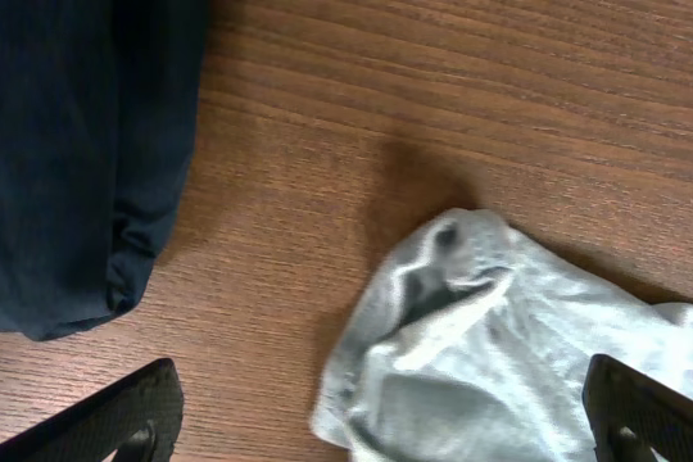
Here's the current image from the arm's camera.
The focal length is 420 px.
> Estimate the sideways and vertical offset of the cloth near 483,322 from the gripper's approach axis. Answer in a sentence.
To line the gripper up with the cloth near 483,322 in its own frame, it should move 1.5 inches right and 1.2 inches down.
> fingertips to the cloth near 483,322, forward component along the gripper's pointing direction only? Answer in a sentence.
In the gripper's forward direction, the gap from the tips to the cloth near 483,322 measures 2.3 inches.
